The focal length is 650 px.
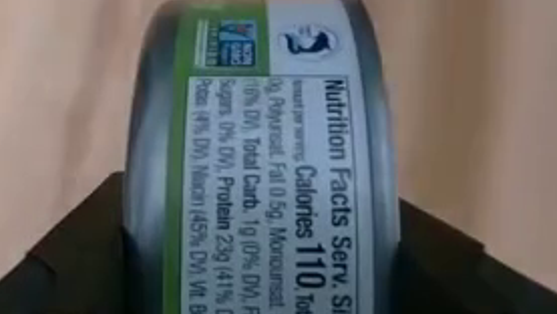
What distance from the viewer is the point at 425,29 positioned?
30.8 centimetres

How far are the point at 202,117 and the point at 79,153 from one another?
191 millimetres

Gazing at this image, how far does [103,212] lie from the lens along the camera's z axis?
0.283 ft

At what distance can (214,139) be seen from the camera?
0.275 feet

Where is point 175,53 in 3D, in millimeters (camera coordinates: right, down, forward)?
(-15, -15, 91)

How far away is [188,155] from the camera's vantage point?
83 mm

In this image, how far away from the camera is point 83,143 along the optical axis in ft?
0.865

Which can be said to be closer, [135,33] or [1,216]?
[1,216]

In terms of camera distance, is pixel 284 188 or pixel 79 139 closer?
pixel 284 188

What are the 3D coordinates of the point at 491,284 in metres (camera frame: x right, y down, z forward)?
(0.022, 0.013, 0.073)

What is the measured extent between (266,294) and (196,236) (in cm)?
1.1

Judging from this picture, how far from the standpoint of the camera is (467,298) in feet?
0.229

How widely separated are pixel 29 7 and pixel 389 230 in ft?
0.747

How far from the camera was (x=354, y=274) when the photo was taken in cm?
8.2

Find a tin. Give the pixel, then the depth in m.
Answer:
[268,210], 0.081 m

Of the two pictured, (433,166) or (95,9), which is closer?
(95,9)

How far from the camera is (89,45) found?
0.268 m
